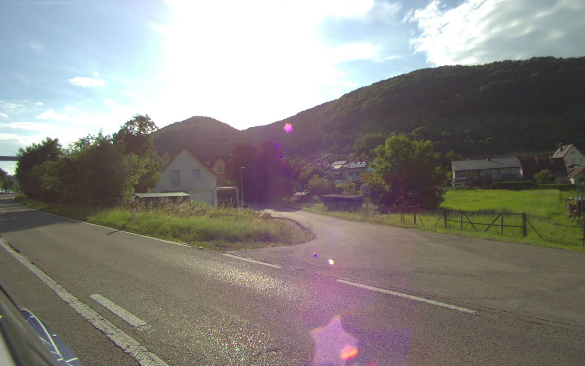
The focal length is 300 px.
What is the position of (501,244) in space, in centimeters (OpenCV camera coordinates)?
(632, 179, 897)

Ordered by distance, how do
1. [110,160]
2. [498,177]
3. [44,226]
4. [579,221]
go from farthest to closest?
[498,177]
[579,221]
[110,160]
[44,226]

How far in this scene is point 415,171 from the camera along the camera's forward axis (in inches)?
1339

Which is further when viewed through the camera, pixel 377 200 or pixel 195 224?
pixel 377 200

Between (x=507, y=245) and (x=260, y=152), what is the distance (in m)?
42.5

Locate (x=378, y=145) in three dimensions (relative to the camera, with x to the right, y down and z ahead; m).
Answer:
(11.47, -4.45, 38.56)

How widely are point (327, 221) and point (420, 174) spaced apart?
19.5m

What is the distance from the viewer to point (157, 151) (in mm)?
29197

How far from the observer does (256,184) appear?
153 ft

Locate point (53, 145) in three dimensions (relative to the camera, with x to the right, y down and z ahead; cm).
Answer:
(-3563, -535, 4611)

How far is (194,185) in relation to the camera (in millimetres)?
42369

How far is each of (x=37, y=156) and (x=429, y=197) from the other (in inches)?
2091

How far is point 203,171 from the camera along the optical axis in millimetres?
42950

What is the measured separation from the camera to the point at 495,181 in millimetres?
79884

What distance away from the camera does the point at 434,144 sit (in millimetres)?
35554

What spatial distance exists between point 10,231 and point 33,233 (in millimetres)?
1326

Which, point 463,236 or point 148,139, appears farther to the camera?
point 148,139

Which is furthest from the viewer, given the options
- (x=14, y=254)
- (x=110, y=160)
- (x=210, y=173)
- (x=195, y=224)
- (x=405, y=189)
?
(x=210, y=173)

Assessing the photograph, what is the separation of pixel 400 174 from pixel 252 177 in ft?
70.9

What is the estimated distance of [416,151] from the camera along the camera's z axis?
129 feet

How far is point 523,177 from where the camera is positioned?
7632 cm

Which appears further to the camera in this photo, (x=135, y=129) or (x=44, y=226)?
(x=135, y=129)

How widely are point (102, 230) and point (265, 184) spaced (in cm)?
3665
